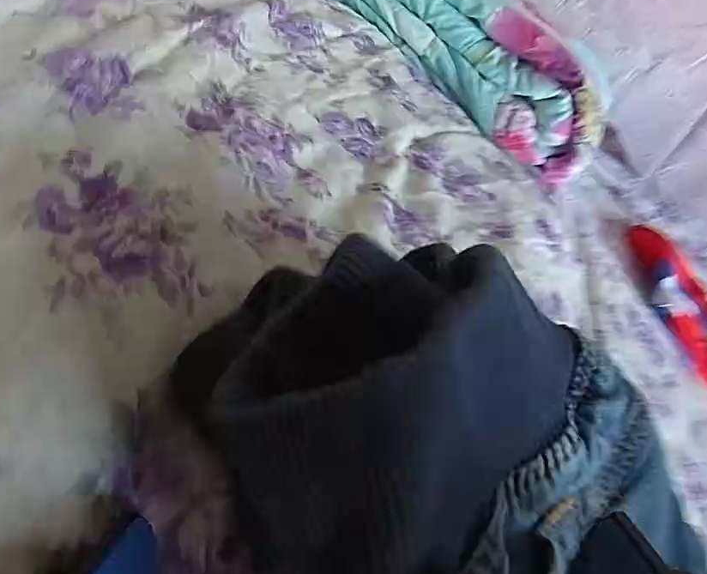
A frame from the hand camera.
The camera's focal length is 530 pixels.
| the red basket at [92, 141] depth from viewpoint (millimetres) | Red basket not visible |
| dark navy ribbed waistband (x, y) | [377, 427] |
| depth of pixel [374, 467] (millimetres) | 73 |
